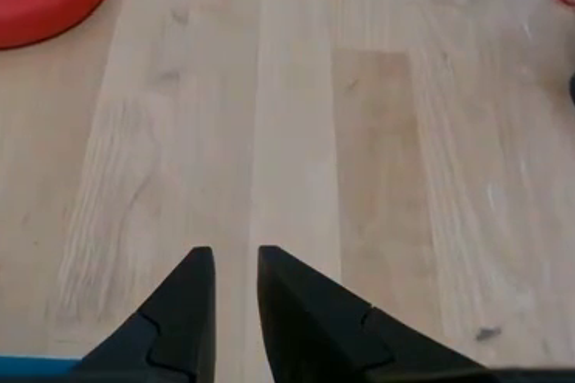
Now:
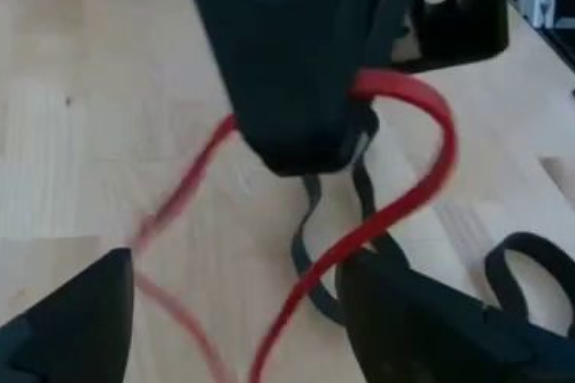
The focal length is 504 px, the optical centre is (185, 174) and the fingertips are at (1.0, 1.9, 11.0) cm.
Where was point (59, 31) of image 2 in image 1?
out of view
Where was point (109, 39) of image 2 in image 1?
out of view
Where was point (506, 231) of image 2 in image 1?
out of view
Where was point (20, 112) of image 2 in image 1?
out of view
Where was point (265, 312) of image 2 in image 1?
[544, 128]
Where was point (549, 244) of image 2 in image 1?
out of view
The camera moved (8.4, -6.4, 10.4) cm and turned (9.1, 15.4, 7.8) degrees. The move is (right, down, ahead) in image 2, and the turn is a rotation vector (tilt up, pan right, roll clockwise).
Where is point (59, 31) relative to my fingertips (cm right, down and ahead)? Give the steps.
In image 1: out of view, so can't triangulate
Depth by eye ≈ 33.3 cm
Right of the camera = (x - centre x) · depth / focal length = (59 - 185) · 33.3 / 504 = -8.3 cm
Down from the camera = (y - centre y) · depth / focal length = (31 - 174) · 33.3 / 504 = -9.4 cm
From the fingertips = (right, down, depth) - fingertips = (-8.3, -9.4, 33.3) - (1.0, 1.9, 11.0) = (-9.3, -11.3, 22.3) cm
Between the fingers? no
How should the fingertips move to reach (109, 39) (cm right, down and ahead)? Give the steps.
In image 1: out of view, so can't triangulate
Depth by eye ≈ 33.5 cm
Right of the camera = (x - centre x) · depth / focal length = (109 - 185) · 33.5 / 504 = -5.1 cm
Down from the camera = (y - centre y) · depth / focal length = (39 - 174) · 33.5 / 504 = -9.0 cm
From the fingertips = (right, down, depth) - fingertips = (-5.1, -9.0, 33.5) - (1.0, 1.9, 11.0) = (-6.1, -10.9, 22.5) cm
Between the fingers? no
